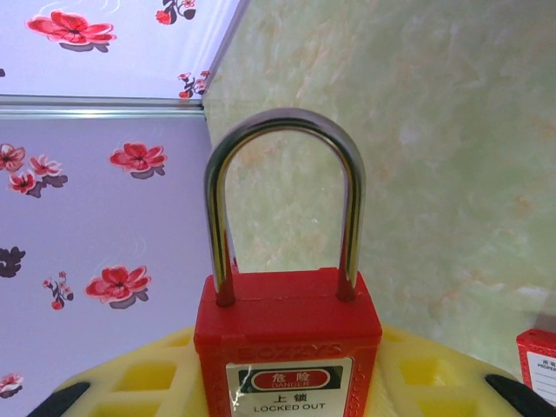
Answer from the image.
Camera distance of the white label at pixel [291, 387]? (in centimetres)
7.8 cm
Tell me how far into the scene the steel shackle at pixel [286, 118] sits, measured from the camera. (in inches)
2.6 in
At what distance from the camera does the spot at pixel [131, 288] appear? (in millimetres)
685 mm
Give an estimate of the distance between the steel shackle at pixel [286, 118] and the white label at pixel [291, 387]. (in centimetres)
6.0 cm
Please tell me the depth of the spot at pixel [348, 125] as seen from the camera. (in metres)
0.357 m
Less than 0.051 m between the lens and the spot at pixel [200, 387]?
no
